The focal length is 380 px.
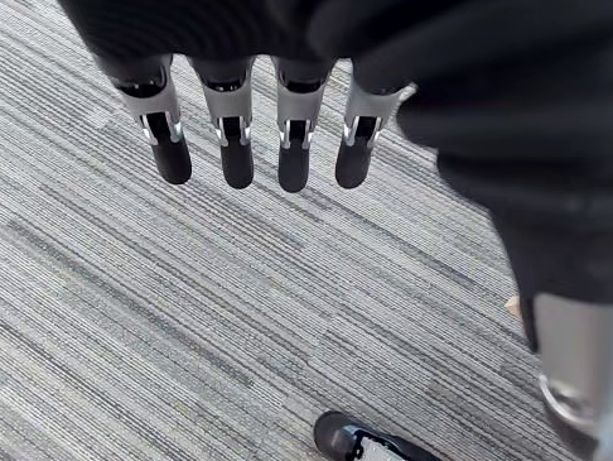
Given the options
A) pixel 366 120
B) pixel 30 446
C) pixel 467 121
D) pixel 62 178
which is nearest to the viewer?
pixel 467 121

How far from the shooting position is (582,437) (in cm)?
7.3

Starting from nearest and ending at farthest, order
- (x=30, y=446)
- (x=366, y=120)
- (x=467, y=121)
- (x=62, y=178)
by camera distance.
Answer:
(x=467, y=121) → (x=366, y=120) → (x=30, y=446) → (x=62, y=178)

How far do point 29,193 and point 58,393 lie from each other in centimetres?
30.1

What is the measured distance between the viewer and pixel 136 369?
499 millimetres

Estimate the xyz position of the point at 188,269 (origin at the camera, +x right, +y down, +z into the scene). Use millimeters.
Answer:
(-172, 58, 549)

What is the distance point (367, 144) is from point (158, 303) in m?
0.47

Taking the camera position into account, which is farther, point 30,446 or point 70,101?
point 70,101

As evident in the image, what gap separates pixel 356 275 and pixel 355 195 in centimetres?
12.9

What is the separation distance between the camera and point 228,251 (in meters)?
0.56

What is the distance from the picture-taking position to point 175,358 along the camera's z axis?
0.51 meters

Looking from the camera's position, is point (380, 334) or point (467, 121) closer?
point (467, 121)

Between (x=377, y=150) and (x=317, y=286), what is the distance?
245mm

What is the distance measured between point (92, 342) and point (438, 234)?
52.4 cm

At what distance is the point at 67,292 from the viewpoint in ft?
1.72

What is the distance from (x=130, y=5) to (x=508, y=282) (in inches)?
24.64

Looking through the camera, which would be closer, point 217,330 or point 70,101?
point 217,330

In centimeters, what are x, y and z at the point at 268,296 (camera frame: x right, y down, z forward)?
(-5.5, 9.5, 54.6)

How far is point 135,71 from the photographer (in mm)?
84

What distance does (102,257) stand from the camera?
54.5 cm

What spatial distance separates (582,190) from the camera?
42 millimetres

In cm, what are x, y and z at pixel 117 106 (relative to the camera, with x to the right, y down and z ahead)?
(-31.2, -20.4, 62.8)

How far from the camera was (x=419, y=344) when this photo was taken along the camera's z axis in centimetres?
54.3
